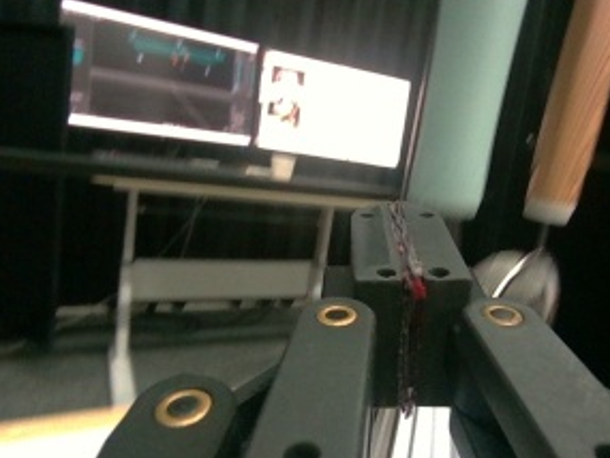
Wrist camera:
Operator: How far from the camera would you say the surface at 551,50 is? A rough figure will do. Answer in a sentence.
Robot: The camera is 5 feet from the surface at 551,50.
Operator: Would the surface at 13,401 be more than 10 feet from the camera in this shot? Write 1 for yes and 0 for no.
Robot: 0
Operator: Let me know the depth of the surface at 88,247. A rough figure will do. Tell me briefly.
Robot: 6 feet or so.
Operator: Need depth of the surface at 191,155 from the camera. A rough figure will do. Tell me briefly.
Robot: Roughly 5 feet from the viewpoint.
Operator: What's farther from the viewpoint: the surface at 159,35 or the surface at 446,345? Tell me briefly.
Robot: the surface at 159,35
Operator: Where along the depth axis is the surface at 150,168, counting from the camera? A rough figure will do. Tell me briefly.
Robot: Close to 4 feet.
